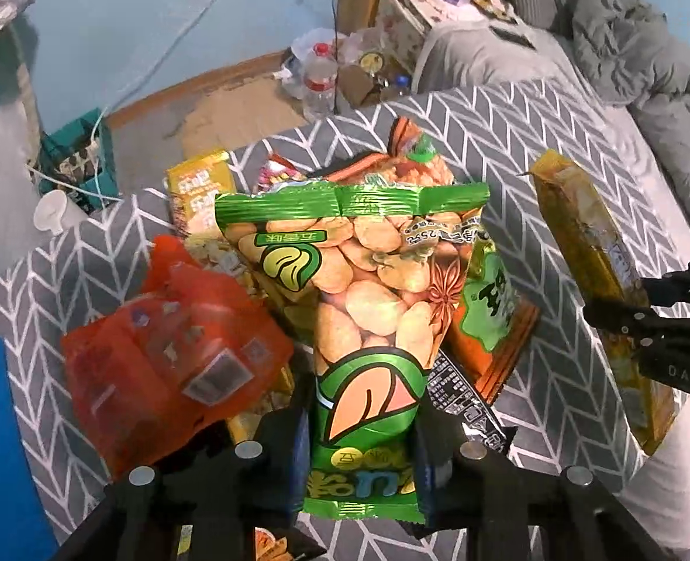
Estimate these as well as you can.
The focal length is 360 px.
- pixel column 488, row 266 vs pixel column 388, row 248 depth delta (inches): 3
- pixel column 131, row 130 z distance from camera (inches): 42
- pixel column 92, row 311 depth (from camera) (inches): 8
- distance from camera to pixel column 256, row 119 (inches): 44
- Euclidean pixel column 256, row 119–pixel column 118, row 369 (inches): 45
